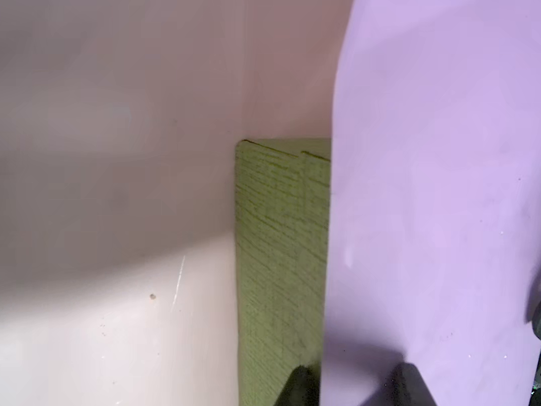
> Is the spot at pixel 294,404 more in the foreground than the spot at pixel 0,203? Answer yes or no.
Yes
> Distance, the spot at pixel 0,203 to the spot at pixel 294,404, in inches?
3.6 in
> Tell me whether the spot at pixel 483,306 is closer to the camera than the spot at pixel 465,78. Answer yes or no.
No
> Estimate the distance from the camera to the spot at pixel 436,368. (Unit: inches)
3.6 in
> Work out how far the spot at pixel 437,244 is from the camera's viewpoint. (Unit: inches)
3.1 in
